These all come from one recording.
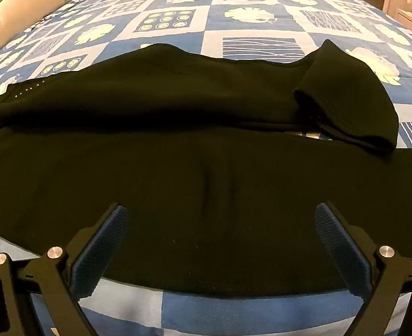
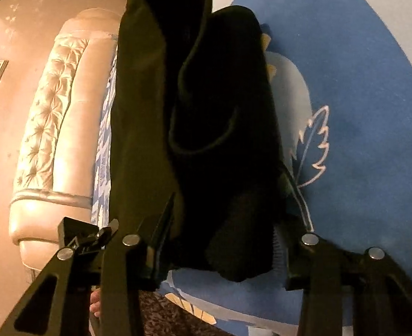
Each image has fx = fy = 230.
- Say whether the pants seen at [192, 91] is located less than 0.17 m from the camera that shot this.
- yep
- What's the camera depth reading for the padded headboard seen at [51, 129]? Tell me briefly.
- Maybe 1.193 m.
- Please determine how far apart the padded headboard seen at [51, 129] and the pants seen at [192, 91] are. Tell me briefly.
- Approximately 1.482 m.
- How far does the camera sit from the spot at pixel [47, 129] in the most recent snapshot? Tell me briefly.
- Looks like 1.186 m.
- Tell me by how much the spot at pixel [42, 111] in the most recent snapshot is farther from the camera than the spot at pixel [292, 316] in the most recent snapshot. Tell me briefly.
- About 1.118 m further away.
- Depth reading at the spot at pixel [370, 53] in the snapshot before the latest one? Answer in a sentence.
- The spot at pixel [370, 53] in the snapshot before the latest one sits about 0.328 m away.
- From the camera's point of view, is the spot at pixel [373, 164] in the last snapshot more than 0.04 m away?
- yep
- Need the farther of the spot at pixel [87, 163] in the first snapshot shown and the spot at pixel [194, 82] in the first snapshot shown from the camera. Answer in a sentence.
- The spot at pixel [194, 82] in the first snapshot shown sits farther back.
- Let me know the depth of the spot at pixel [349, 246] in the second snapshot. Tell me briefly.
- That's 0.073 m.
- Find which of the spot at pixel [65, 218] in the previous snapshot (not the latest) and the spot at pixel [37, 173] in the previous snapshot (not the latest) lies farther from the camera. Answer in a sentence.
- I think the spot at pixel [37, 173] in the previous snapshot (not the latest).
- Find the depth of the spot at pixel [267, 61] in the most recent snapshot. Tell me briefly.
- Around 0.123 m.
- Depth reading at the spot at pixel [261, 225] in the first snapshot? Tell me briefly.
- Depth: 0.165 m.
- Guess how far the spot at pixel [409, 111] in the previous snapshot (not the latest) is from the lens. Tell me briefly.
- About 0.227 m from the camera.
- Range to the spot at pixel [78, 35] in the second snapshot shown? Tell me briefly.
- Approximately 1.384 m.
